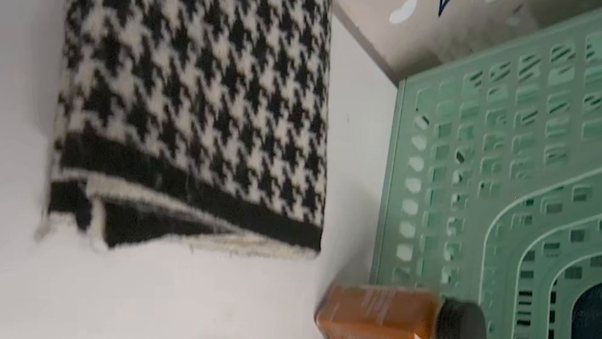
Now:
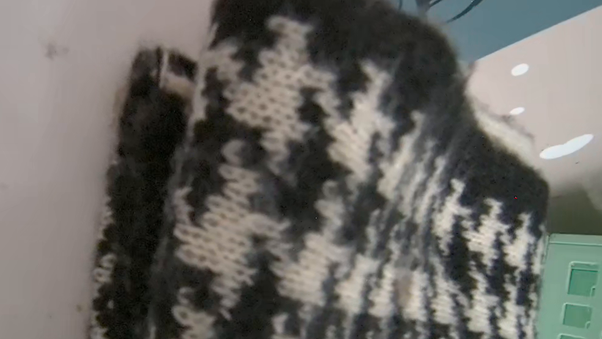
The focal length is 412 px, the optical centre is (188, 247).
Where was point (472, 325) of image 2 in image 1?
[267, 1]
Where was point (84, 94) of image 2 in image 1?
out of view
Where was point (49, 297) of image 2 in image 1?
out of view
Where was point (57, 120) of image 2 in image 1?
out of view
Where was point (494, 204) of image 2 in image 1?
out of view
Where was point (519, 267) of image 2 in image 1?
out of view
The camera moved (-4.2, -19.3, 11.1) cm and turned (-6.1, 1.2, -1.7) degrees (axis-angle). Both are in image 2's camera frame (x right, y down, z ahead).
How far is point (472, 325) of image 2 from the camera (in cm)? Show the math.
In image 1: (267, 1)
Lens distortion: small, but non-square pixels can throw off triangulation
Depth ≈ 13.1 cm
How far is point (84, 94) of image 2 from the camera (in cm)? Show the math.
In image 1: out of view, so can't triangulate
Depth ≈ 9.8 cm
